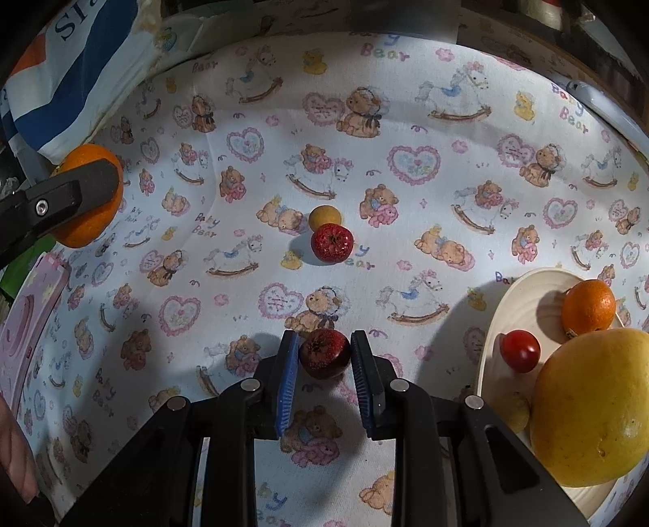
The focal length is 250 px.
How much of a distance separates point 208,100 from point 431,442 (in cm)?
23.8

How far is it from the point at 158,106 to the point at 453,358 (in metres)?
0.311

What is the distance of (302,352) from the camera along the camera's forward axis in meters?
0.112

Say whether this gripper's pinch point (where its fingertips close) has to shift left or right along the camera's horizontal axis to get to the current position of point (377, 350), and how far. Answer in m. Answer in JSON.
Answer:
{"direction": "right", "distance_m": 0.028}

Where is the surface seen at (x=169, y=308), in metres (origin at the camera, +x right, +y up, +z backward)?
(-0.111, -0.025, -0.153)

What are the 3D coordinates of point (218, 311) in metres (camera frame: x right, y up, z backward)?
(-0.069, -0.025, -0.151)

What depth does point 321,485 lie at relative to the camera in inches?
3.46

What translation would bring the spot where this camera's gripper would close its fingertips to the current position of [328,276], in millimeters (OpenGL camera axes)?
(2, 34, -35)

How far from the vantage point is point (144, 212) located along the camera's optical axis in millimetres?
232

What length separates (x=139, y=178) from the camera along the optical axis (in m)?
0.223

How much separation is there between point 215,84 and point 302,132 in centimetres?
8.1

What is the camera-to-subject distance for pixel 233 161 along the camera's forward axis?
0.625ft

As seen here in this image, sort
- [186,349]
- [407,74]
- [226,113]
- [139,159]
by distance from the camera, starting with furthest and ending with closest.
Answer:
[139,159] → [226,113] → [186,349] → [407,74]

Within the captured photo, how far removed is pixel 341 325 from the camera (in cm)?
14.2

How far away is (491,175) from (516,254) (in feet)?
0.240

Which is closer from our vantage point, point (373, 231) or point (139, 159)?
point (373, 231)

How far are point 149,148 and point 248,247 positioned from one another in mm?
177

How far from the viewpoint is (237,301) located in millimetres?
155

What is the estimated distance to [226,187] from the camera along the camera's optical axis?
0.209 meters

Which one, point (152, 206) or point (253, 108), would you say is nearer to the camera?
point (253, 108)

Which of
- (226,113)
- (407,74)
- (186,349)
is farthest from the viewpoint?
(226,113)

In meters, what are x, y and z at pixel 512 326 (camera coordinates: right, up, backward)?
(0.117, -0.033, -0.120)

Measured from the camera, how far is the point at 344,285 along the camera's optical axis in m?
0.159

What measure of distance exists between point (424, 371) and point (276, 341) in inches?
3.38

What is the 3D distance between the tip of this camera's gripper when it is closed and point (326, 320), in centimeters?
1.7

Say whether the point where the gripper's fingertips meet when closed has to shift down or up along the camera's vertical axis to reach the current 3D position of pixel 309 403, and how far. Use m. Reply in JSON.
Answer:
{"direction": "down", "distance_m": 0.031}

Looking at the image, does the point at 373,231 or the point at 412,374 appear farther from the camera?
the point at 373,231
